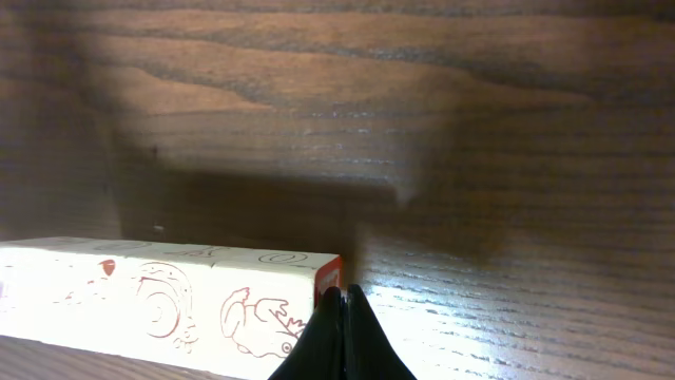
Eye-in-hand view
| the block horizontal side vs hand | left |
| the block vertical alignment error from the gripper's centerline, hand camera (centimeters; use signs: + is down) | -0.5 |
